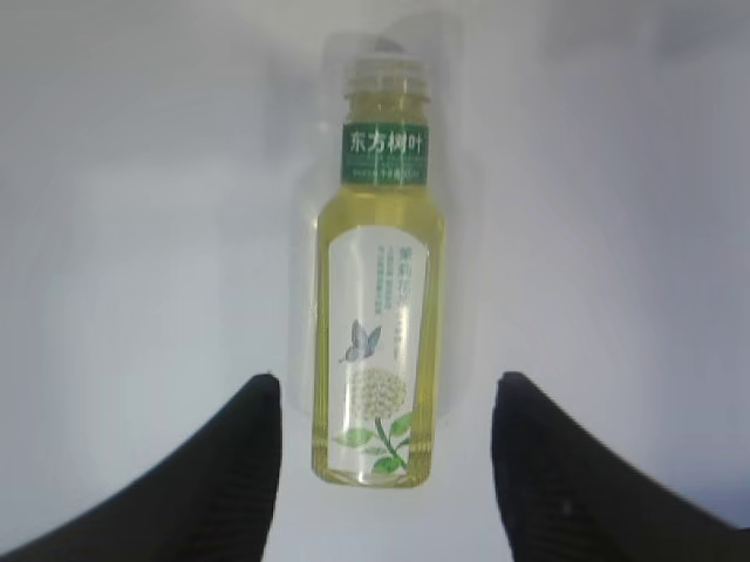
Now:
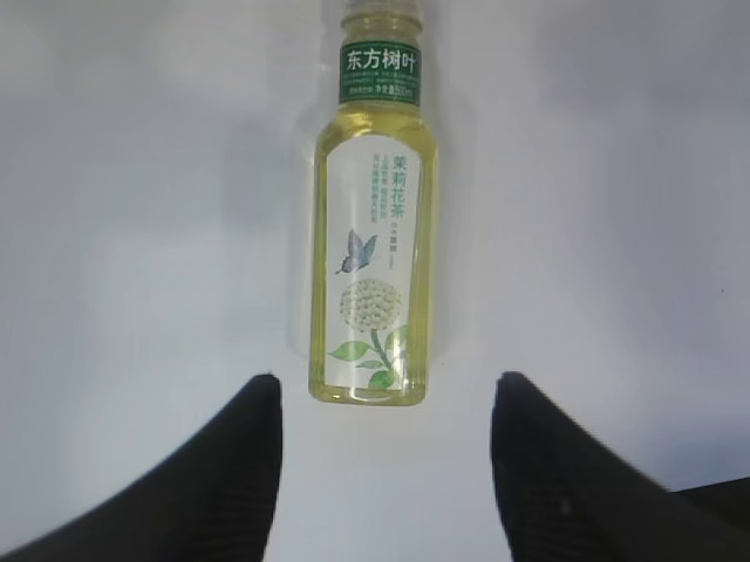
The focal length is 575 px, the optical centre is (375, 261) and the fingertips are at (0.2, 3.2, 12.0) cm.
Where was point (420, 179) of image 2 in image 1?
[426, 268]
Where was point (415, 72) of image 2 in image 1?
[422, 151]
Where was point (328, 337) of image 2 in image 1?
[332, 421]
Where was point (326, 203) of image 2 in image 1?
[328, 289]
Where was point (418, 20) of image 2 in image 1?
[427, 96]
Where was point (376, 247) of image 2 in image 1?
[381, 338]
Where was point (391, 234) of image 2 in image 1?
[397, 325]
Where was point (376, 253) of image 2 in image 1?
[381, 343]
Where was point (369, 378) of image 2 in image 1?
[373, 464]
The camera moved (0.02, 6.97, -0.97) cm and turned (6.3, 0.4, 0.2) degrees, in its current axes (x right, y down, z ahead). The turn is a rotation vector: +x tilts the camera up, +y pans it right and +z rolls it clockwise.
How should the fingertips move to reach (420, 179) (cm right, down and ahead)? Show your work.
Same point in image 1: (426, 268)
Lens distortion: small
With the camera's turn undone = (426, 268) rotated by (-6.3, -0.4, -0.2) degrees = (422, 331)
Disparity in y = 331 - 179 = 152 px
Pixels from centre = 331 - 261 = 70 px
Depth = (focal length * move down - pixels from centre * move ahead) / disparity = (575 * 6.97 - 70 * (-0.97)) / 152 = (4007.75 - (-67.9)) / 152 = 4075.65 / 152 = 26.8 cm
Right of the camera = (x - centre x) * depth / focal length = (420 - 375) * 26.8 / 575 = 2.1 cm
Down from the camera = (y - centre y) * depth / focal length = (179 - 261) * 26.8 / 575 = -3.8 cm
Offset = (right, down, depth) - fingertips = (2.1, -3.8, 26.8) - (0.2, 3.2, 12.0) = (1.9, -7.0, 14.8) cm
Is that point where the fingertips would close? no
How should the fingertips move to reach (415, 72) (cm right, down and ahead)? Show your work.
Same point in image 1: (422, 151)
Lens distortion: small
With the camera's turn undone = (422, 151) rotated by (-6.3, -0.4, -0.2) degrees = (417, 215)
Disparity in y = 215 - 72 = 143 px
Pixels from centre = 215 - 261 = -46 px
Depth = (focal length * move down - pixels from centre * move ahead) / disparity = (575 * 6.97 - (-46) * (-0.97)) / 143 = (4007.75 - 44.62) / 143 = 3963.13 / 143 = 27.7 cm
Right of the camera = (x - centre x) * depth / focal length = (415 - 375) * 27.7 / 575 = 1.9 cm
Down from the camera = (y - centre y) * depth / focal length = (72 - 261) * 27.7 / 575 = -9.1 cm
Offset = (right, down, depth) - fingertips = (1.9, -9.1, 27.7) - (0.2, 3.2, 12.0) = (1.7, -12.3, 15.7) cm
Is that point where the fingertips would close? no
